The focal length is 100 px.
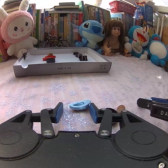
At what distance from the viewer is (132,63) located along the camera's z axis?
0.435m

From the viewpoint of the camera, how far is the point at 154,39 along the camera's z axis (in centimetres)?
56.4

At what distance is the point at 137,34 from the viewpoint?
51.3cm

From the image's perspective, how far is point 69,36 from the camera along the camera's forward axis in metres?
0.551

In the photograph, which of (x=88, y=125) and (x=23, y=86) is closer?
(x=88, y=125)

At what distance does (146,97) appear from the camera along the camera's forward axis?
0.224 m

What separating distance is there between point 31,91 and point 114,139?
0.197 metres

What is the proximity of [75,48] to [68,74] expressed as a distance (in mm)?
240

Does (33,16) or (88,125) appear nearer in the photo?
(88,125)

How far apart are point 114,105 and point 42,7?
59.4 cm

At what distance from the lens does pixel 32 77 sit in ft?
0.778

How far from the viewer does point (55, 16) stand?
1.463 feet

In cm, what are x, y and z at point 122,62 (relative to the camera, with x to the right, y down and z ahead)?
(18.7, -10.2, 42.8)

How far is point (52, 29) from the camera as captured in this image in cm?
48.6

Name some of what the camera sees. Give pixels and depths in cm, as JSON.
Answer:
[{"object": "grey cardboard tray", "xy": [62, 69], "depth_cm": 25.9}, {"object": "blue hair clip", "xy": [79, 104], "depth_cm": 16.7}]

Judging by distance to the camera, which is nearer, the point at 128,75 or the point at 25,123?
the point at 25,123

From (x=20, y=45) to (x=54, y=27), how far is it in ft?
0.794

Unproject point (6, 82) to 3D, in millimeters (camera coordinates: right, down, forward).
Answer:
(-211, -3, 202)
